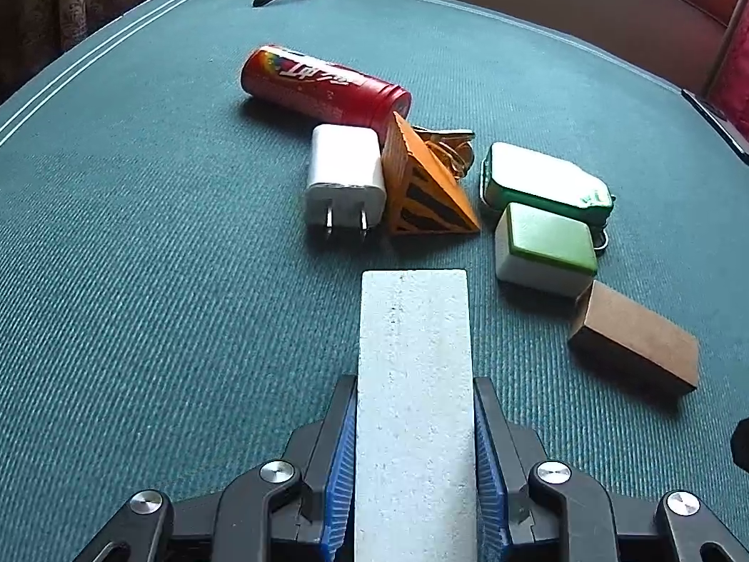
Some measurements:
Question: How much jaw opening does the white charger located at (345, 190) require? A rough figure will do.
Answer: Approximately 3 cm.

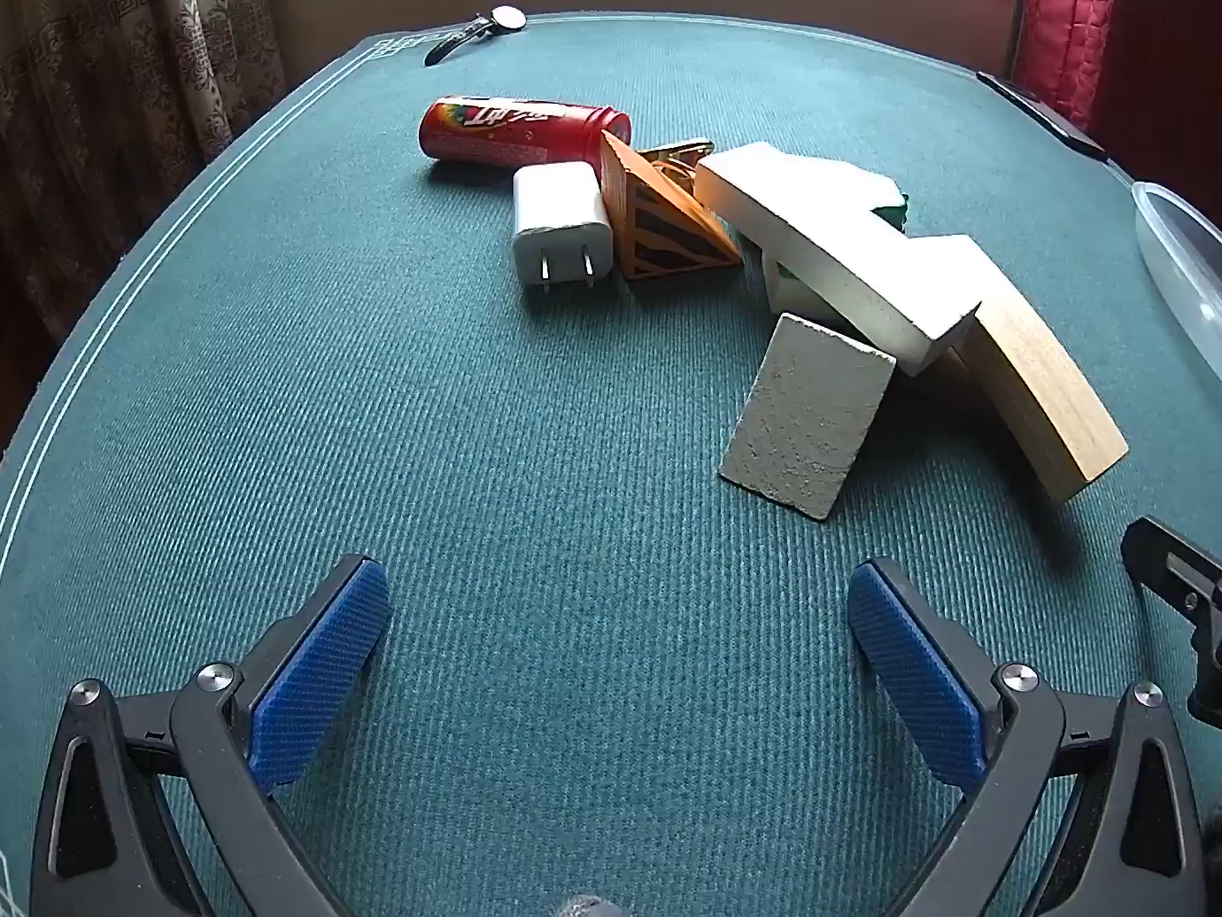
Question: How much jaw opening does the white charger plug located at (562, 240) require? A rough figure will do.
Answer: Approximately 3 cm.

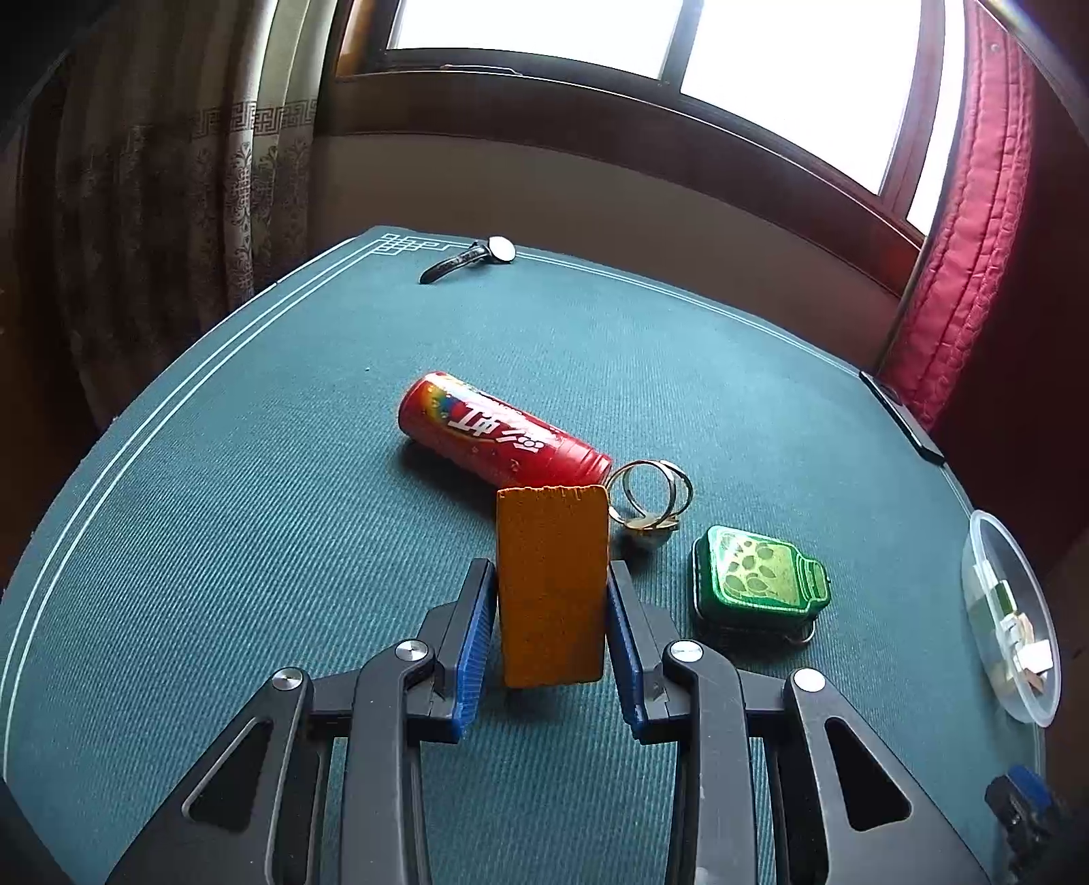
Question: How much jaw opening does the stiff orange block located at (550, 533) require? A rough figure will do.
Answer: Approximately 3 cm.

